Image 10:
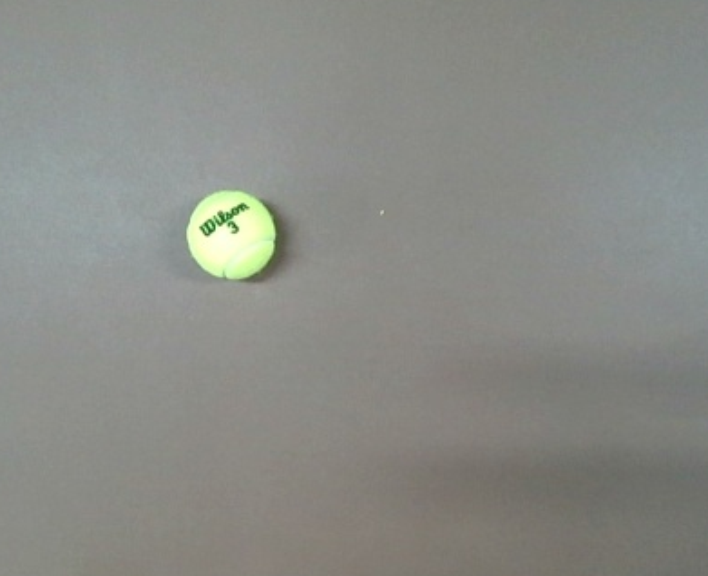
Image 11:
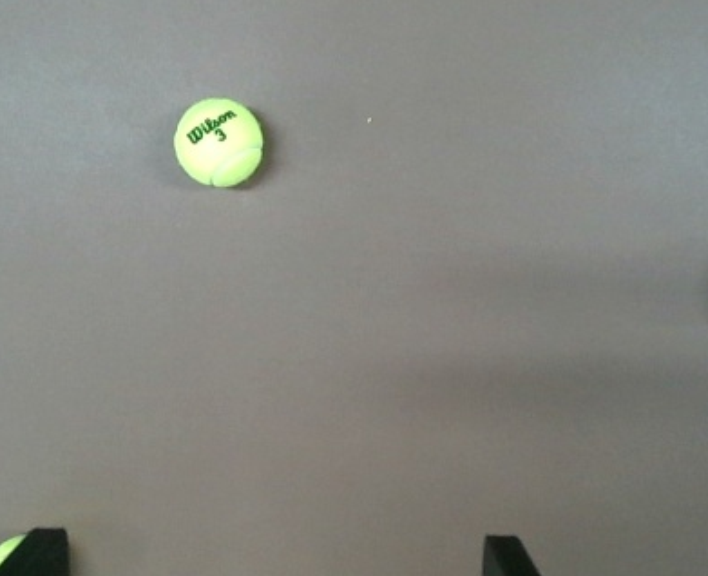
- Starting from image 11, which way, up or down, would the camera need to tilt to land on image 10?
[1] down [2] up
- [2]
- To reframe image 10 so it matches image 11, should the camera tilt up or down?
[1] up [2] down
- [2]
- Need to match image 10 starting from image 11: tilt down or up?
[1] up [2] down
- [1]
